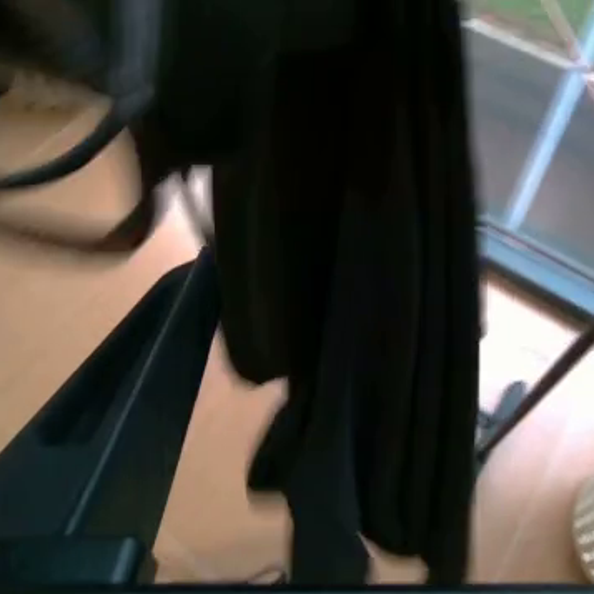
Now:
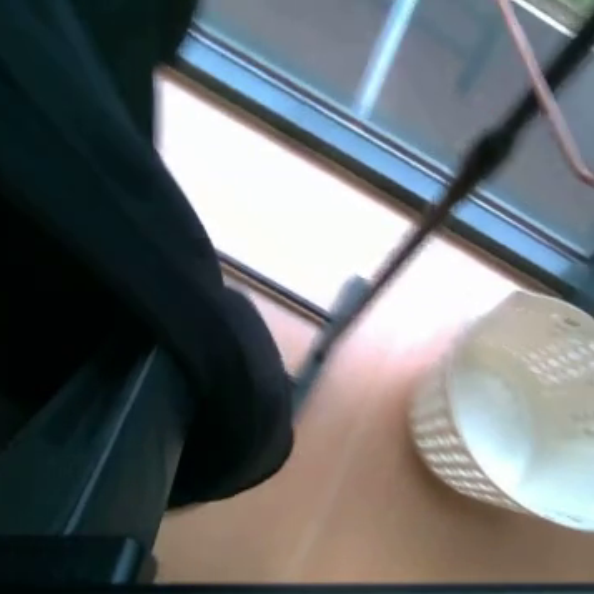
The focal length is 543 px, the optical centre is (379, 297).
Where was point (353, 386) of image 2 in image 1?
[515, 492]
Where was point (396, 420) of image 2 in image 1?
[560, 530]
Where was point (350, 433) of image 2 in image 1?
[512, 537]
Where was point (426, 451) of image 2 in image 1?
[592, 565]
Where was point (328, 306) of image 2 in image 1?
[492, 409]
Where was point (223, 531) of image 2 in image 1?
out of view
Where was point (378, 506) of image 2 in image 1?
out of view
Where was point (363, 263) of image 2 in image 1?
[525, 369]
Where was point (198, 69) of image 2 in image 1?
hidden
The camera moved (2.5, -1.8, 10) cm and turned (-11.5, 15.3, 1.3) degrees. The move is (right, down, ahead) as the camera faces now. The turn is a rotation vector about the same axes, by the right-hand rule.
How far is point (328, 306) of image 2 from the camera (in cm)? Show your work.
In image 1: (492, 409)
Lens distortion: small
With the camera's turn undone = (492, 409) rotated by (11.5, -15.3, -1.3) degrees = (345, 296)
Disparity in x = 345 - 328 = 17 px
Pixels from centre = 345 - 379 = -34 px
Depth = (focal length * move right - pixels from centre * move ahead) / disparity = (543 * 2.5 - (-34) * 10) / 17 = (1357.5 - (-340)) / 17 = 1697.5 / 17 = 99.9 cm
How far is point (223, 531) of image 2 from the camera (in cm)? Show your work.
In image 1: out of view, so can't triangulate
Depth ≈ 91.8 cm
